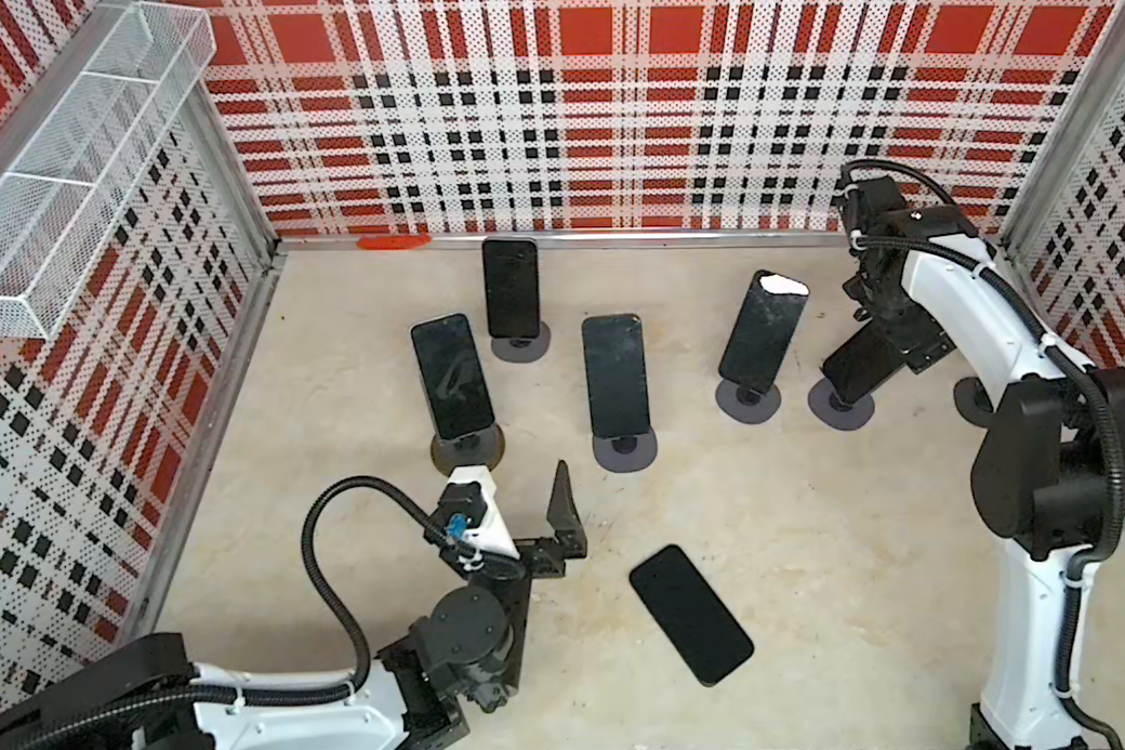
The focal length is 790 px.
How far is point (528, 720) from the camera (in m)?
0.805
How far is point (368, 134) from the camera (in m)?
1.134
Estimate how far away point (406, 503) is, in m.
0.664
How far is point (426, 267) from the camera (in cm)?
122.2
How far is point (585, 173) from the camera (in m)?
1.206
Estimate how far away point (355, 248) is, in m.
1.257
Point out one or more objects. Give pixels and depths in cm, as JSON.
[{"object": "black phone with pink edge", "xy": [769, 317], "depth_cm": 97.0}, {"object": "grey stand at back", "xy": [518, 349], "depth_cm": 110.5}, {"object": "black phone in centre", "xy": [617, 383], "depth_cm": 93.8}, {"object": "black phone at back", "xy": [512, 268], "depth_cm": 101.1}, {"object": "grey stand of blue phone", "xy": [830, 409], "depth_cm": 103.4}, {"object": "black phone on wooden stand", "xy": [449, 355], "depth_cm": 91.8}]
